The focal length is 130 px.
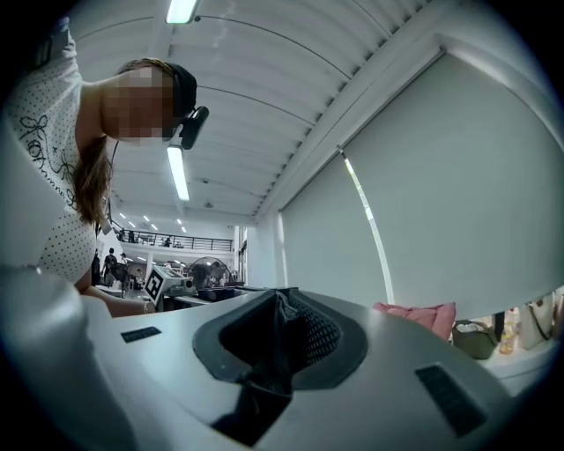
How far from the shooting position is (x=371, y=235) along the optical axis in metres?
1.073

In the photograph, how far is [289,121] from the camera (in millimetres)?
1394

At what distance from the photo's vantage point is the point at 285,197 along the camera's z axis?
239.6 centimetres

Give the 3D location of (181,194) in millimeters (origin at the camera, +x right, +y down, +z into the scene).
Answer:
(-1609, -487, 1834)

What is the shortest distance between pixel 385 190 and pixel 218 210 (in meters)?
3.225

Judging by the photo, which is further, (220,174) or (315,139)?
(220,174)

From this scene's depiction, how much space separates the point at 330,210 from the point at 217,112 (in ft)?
5.783

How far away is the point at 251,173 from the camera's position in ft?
7.031

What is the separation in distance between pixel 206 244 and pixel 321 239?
14.625 ft

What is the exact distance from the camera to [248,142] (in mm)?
1595

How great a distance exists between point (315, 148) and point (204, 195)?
2255 millimetres

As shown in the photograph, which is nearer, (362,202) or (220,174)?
(362,202)

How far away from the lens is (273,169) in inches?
82.96

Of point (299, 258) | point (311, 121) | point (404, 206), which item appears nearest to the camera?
point (404, 206)

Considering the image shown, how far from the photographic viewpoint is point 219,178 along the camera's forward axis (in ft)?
6.971

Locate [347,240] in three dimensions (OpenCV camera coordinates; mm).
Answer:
(687, 164, 1305)

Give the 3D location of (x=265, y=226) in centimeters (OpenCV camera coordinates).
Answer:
(-35.0, 5.4, 288.2)

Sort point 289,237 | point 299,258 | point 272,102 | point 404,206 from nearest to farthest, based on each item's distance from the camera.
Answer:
point 404,206
point 272,102
point 299,258
point 289,237

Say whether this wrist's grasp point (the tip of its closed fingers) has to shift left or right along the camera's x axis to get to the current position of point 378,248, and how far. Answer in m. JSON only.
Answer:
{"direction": "right", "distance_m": 0.847}

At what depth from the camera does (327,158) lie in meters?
1.555

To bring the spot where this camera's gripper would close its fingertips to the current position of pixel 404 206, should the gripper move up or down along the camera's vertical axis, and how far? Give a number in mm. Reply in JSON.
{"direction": "up", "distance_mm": 193}

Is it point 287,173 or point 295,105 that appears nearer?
point 295,105

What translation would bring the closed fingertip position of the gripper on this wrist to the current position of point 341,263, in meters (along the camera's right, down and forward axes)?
(0.651, 0.373, 1.231)

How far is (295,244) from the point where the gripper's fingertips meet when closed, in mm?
2090

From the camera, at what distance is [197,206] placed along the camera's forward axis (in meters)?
2.792

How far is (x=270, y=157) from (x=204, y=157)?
3.241ft

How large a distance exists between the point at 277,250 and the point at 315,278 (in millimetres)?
958
